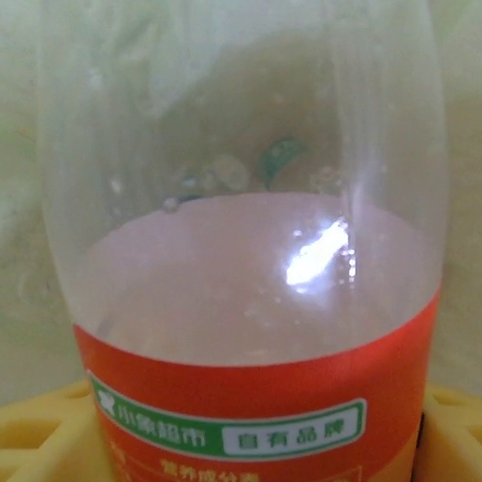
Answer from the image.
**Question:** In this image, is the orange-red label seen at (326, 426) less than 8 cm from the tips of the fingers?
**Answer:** yes

